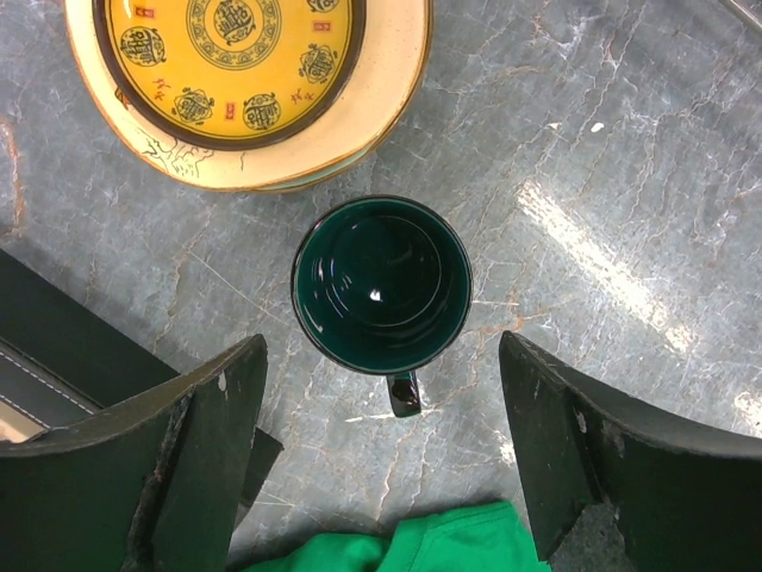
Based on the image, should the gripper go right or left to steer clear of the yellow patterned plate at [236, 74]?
right
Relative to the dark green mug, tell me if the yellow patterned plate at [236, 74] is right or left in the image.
left
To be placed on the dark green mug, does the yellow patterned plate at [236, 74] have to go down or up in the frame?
down
